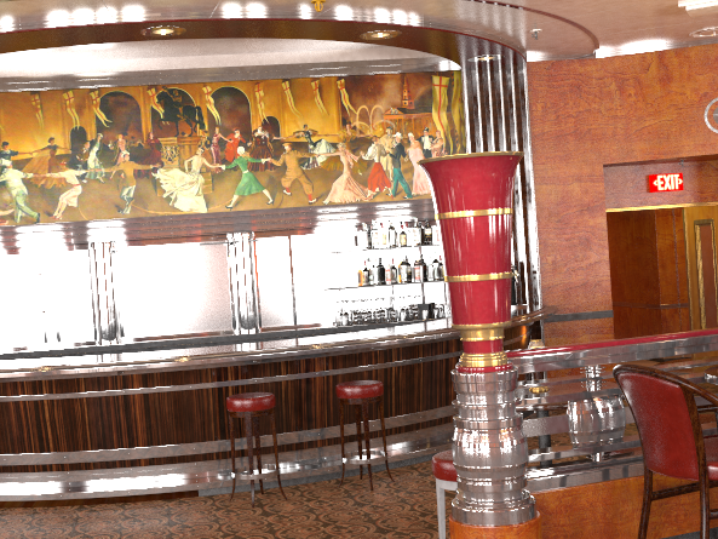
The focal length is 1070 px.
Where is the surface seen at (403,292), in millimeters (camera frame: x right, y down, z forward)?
(473, 246, 11472)

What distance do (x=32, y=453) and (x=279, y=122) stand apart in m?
4.52

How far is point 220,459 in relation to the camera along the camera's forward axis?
8.08 metres

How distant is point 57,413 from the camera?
7897 mm

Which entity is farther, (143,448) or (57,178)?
(57,178)

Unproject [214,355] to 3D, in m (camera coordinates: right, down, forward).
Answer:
(-1.05, 0.63, 7.80)

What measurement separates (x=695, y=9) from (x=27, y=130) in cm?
632

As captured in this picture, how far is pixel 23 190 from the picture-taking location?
10.5 m

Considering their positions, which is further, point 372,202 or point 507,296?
point 372,202

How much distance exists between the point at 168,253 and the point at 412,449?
372 cm

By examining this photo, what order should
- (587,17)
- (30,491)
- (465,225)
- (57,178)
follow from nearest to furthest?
(465,225) → (30,491) → (587,17) → (57,178)

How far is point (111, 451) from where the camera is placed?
7.92m

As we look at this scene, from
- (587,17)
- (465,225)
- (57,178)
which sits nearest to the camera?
(465,225)

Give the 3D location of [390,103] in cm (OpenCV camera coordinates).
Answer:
(32, -173, 1123)

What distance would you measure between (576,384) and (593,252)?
6012 millimetres

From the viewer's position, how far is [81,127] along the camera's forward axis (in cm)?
1064

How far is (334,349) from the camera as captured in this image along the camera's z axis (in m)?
8.01

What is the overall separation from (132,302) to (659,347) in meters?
7.32

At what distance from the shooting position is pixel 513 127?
11207 mm

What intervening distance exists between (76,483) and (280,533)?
210cm

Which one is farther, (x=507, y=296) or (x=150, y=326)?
(x=150, y=326)

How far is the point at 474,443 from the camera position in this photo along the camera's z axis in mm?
3831

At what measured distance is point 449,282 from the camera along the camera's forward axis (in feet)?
12.8
